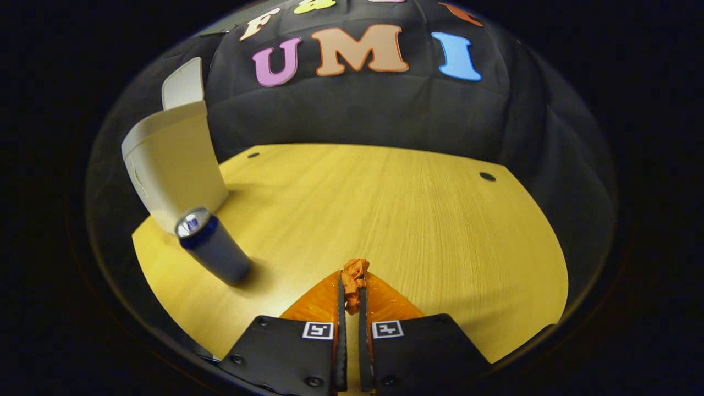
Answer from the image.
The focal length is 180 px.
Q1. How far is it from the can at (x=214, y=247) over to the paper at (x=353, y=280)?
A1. 14.7 centimeters.

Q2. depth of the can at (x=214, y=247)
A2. 15.0 centimeters.

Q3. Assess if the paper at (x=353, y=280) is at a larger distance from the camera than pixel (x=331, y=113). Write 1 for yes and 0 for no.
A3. 0

